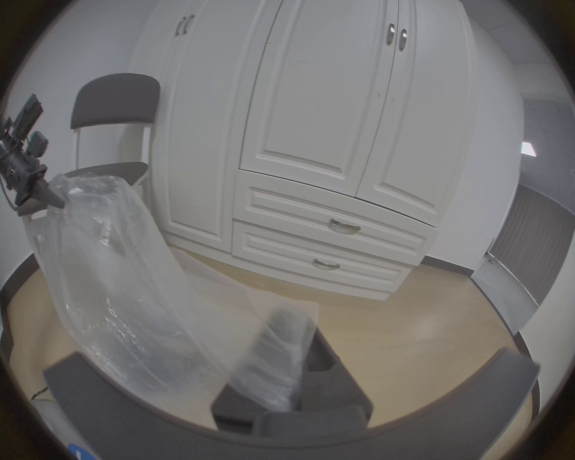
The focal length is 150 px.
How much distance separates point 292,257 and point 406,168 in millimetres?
524

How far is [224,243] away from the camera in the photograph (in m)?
0.637

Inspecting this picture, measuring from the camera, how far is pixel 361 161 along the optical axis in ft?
1.413

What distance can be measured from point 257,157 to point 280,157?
75 mm

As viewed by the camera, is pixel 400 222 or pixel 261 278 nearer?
pixel 400 222

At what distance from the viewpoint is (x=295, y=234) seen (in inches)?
21.96

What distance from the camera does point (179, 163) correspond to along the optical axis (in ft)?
1.654

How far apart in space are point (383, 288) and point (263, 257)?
1.885 ft

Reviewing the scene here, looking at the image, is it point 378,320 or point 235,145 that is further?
point 378,320

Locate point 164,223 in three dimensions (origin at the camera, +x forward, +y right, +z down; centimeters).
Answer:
(64.2, -61.1, -3.2)

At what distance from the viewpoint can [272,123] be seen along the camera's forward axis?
1.364ft

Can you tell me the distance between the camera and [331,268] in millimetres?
616

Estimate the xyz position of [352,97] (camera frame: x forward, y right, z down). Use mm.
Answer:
(349, 190, -390)

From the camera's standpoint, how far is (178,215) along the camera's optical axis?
61.2 centimetres

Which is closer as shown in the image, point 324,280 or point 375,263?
point 375,263

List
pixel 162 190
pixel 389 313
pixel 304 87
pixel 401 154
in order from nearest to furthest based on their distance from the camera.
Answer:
pixel 304 87
pixel 401 154
pixel 162 190
pixel 389 313

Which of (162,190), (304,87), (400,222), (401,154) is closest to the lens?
(304,87)

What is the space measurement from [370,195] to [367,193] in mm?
12

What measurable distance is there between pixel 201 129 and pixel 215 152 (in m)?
0.104

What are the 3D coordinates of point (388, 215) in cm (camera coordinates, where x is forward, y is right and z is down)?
(47.3, 34.6, -5.1)

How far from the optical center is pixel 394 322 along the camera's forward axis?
1.887 feet

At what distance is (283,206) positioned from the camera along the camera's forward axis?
0.515 metres

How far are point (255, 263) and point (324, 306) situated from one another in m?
0.356
